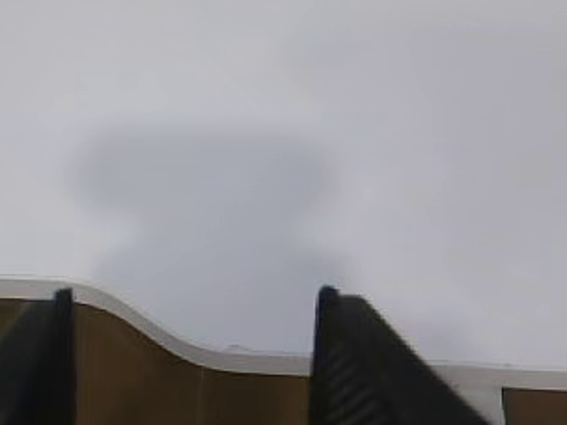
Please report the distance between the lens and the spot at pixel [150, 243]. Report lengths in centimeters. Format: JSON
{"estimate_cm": 34.6}
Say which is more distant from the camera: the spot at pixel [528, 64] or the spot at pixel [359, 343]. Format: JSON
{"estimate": "spot at pixel [528, 64]"}
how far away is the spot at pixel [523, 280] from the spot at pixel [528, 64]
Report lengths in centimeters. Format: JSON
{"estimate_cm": 10.3}
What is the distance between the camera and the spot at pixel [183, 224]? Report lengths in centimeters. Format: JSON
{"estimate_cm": 35.0}
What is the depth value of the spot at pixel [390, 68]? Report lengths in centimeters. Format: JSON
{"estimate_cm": 39.3}
